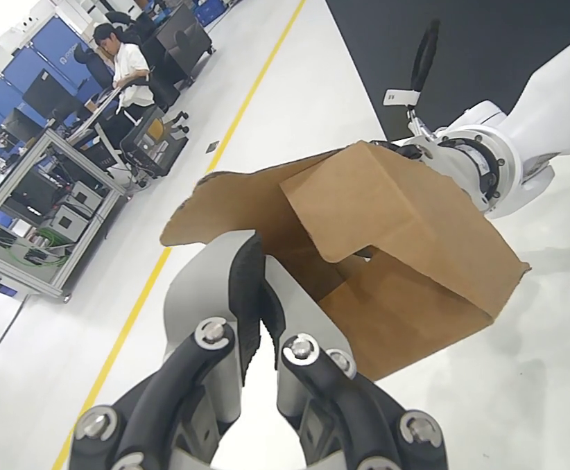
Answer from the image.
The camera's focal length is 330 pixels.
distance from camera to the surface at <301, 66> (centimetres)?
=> 272.2 cm.
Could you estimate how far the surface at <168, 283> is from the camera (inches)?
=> 79.1 in.
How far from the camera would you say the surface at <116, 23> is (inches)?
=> 146.3 in.
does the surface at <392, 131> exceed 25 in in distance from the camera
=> Yes.
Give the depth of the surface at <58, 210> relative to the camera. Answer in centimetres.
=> 267.9 cm.
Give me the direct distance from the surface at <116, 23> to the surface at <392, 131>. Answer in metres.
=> 3.918 m.
